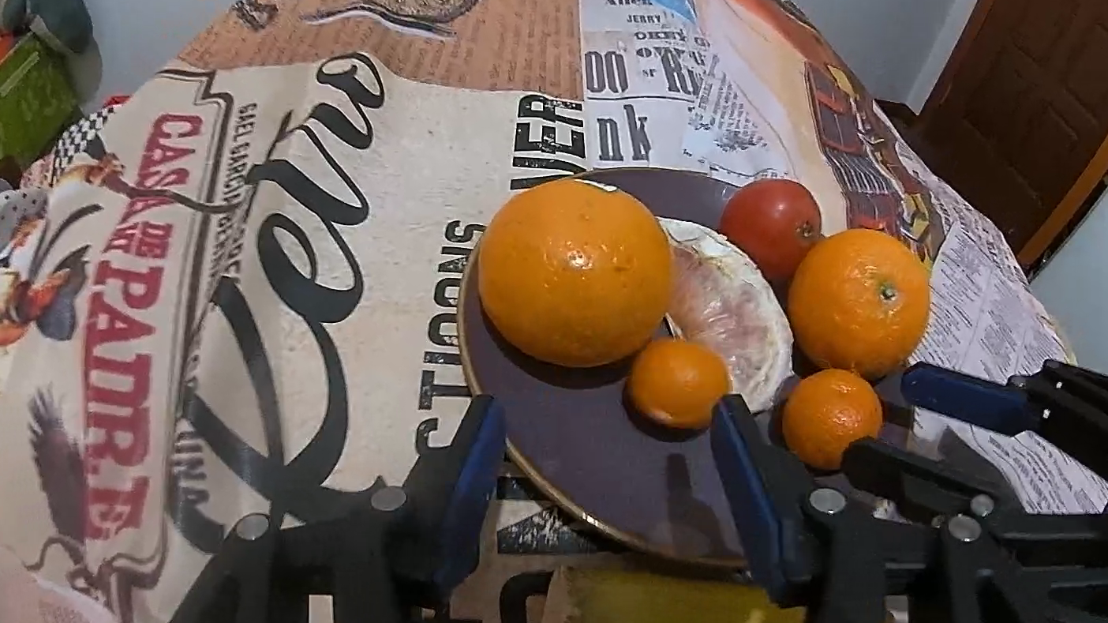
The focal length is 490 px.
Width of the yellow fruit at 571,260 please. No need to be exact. About 6 centimetres across.
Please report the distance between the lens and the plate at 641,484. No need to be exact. Estimated at 15 centimetres.
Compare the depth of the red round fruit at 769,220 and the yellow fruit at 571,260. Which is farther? The red round fruit, it's more distant.
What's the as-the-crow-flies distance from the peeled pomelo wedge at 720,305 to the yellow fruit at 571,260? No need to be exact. About 7 centimetres apart.
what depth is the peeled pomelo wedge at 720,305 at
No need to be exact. Roughly 19 centimetres.
